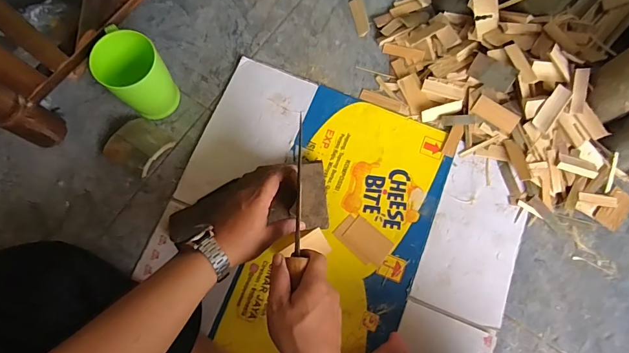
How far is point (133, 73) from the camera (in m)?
0.548
